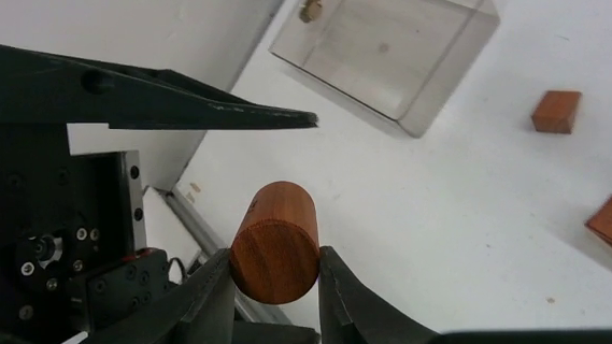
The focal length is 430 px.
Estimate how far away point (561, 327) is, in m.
0.364
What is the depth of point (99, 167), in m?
0.194
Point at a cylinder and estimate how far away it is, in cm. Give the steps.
Pixel: (274, 251)
Edge pixels: (232, 242), (317, 242)
Size in the image = 317 - 232 = 85 px
True size ~ 2.7 cm
Distance from the camera = focal length * true size / size in the image = 430 * 2.7 / 85 = 13.7 cm
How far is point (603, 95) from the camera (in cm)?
38.0
